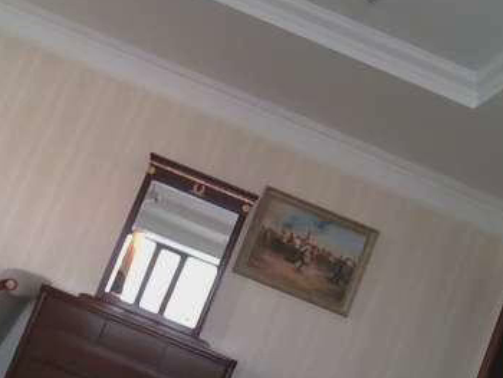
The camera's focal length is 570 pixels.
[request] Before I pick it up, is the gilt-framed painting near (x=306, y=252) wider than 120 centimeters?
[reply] No
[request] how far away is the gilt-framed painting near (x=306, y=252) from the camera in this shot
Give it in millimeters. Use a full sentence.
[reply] From where the picture was taken, the gilt-framed painting near (x=306, y=252) is about 3728 millimeters away.
